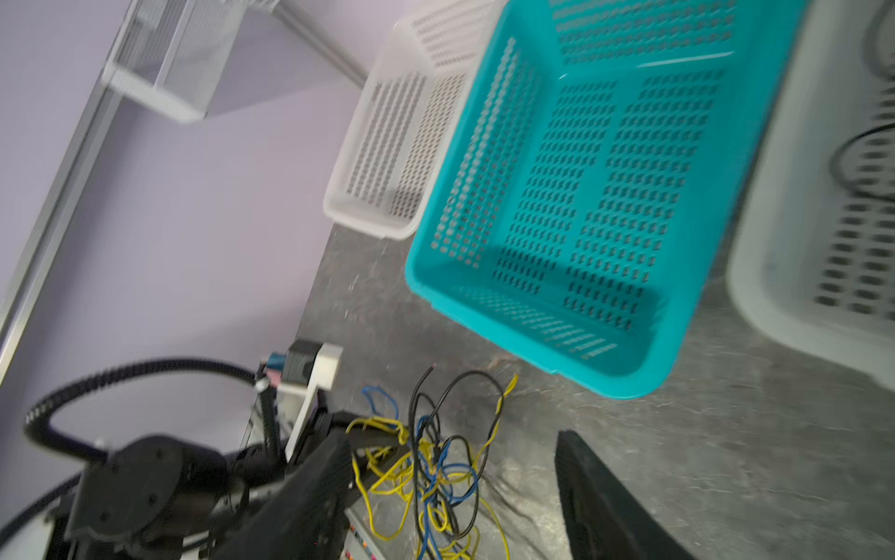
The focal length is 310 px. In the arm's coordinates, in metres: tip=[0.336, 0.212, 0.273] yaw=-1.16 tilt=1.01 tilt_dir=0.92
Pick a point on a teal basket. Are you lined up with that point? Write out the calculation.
Teal basket: at (595, 170)
Spot straight below the gripper: (623, 414)
Error right in the picture ≈ 0.017 m (measured parallel to the ground, though from here the point appears left of the landing spot)
Error up in the picture ≈ 0.238 m
Picture right, in the arm's axes = (cos(yaw), sin(yaw)) = (cos(-1.16), sin(-1.16)) = (0.399, -0.917)
Picture up, in the arm's axes = (-sin(yaw), cos(yaw)) = (0.917, 0.399)
Move = error right × picture right + error up × picture up = 0.017 × (0.399, -0.917) + 0.238 × (0.917, 0.399) = (0.225, 0.079) m
Target = tip + move = (0.336, 0.212) + (0.225, 0.079) = (0.561, 0.291) m
Distance to move = √(0.225² + 0.079²) = 0.238 m
Lined up (within 0.02 m)? 0.238 ≥ 0.02, so no
